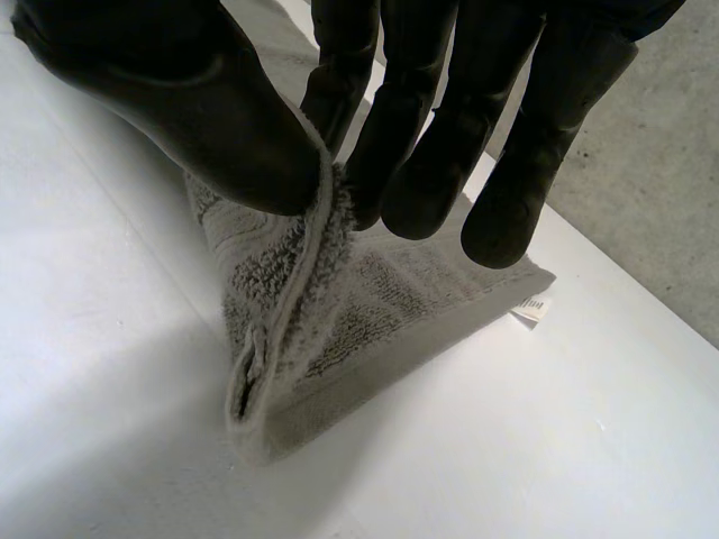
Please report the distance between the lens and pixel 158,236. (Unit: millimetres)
242 millimeters
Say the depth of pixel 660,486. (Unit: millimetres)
288 millimeters
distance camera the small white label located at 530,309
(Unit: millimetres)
373 millimeters
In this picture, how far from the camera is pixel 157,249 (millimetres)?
236 millimeters
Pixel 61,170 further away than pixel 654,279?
no
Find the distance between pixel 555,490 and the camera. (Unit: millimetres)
250 millimeters
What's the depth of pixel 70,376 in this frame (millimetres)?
176 millimeters
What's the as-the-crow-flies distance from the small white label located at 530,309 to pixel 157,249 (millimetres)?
292 millimeters
